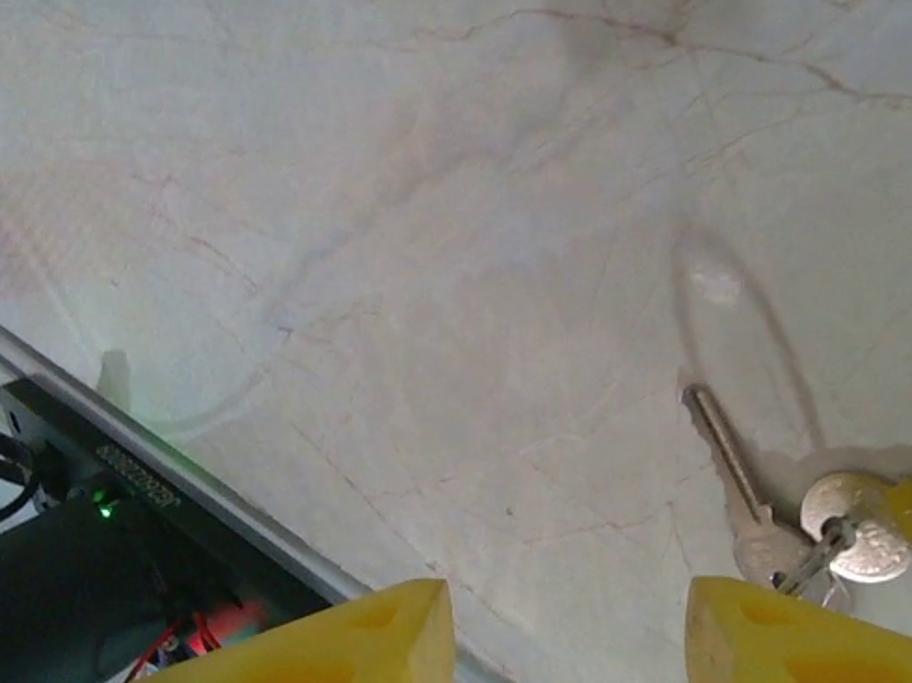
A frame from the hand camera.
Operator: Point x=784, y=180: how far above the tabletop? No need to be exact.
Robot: ~0 centimetres
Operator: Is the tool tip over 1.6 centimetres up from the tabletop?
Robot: yes
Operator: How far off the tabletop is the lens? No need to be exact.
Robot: ~10 centimetres
